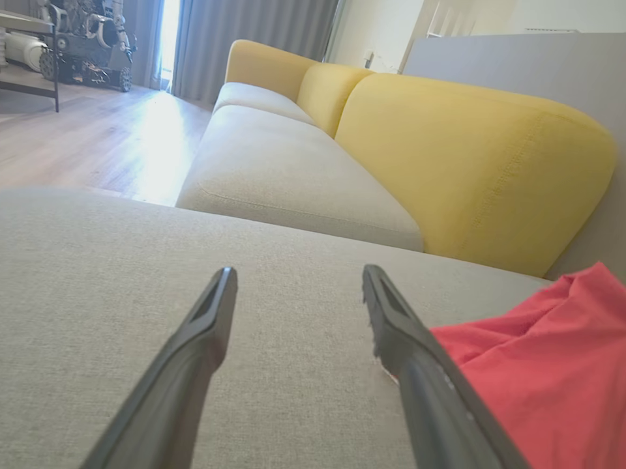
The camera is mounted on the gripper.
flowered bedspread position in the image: No flowered bedspread in view
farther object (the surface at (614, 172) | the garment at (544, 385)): The surface at (614, 172)
